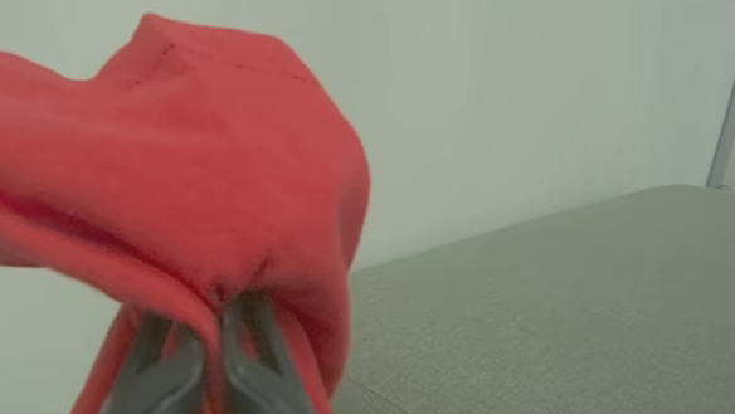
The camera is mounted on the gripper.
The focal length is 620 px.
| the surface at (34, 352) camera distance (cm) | 53.4 |
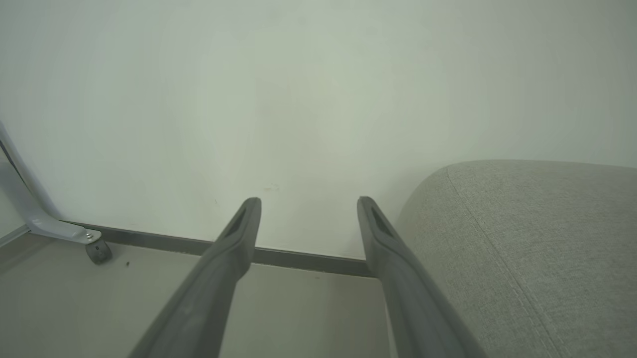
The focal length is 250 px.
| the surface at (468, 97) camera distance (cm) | 35.5 |
